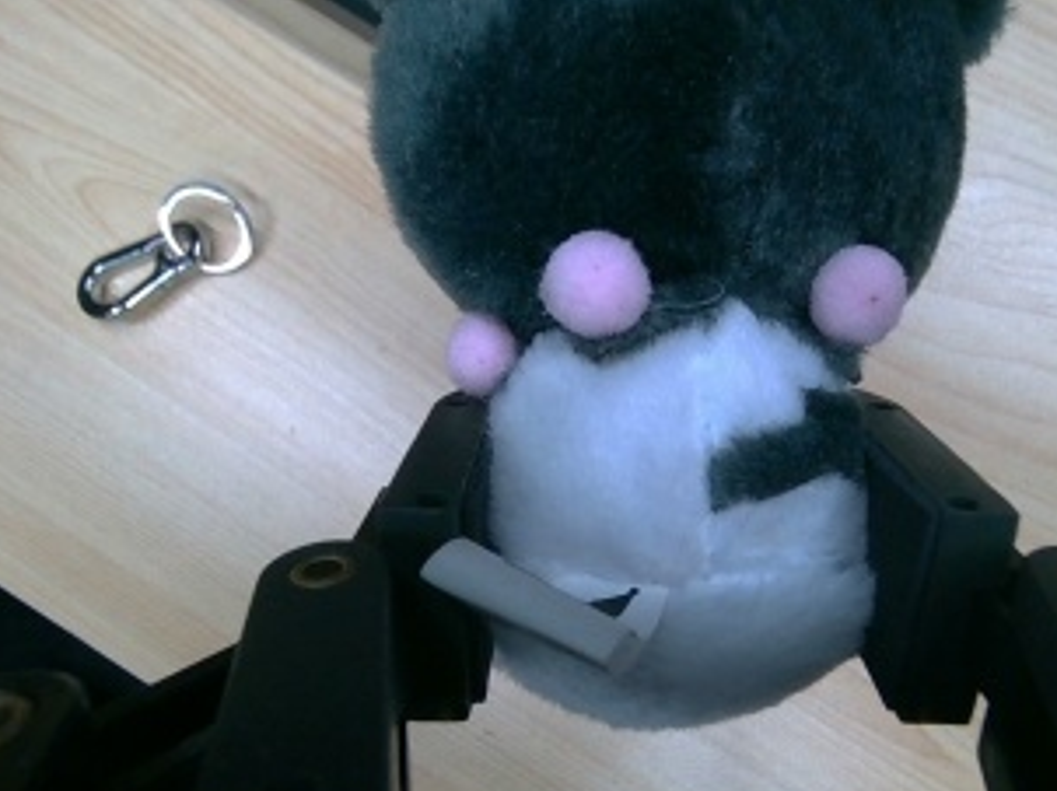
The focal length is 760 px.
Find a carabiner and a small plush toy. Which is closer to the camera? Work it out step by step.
Carabiner: at (173, 267), depth: about 25.0 cm
Small plush toy: at (666, 162), depth: about 6.6 cm
Compare the depths: 6.6 < 25.0
Closer to the camera: small plush toy
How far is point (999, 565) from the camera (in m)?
0.07
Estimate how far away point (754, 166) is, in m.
0.07
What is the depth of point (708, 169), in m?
0.07
